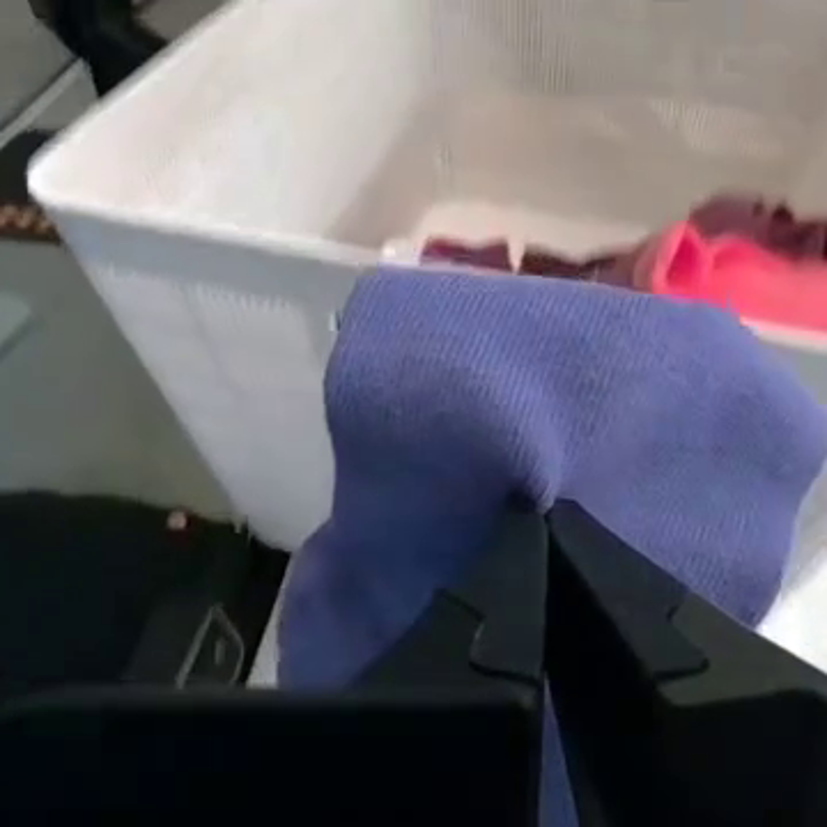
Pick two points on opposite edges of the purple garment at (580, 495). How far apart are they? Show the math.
Actual span ≈ 7.4 cm
Edges: (337, 476), (795, 513)
Apparent span = √((795 - 337)² + (513 - 476)²) = 459 px
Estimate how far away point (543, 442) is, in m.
0.104
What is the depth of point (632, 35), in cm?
47.1
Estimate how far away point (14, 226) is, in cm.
211.0
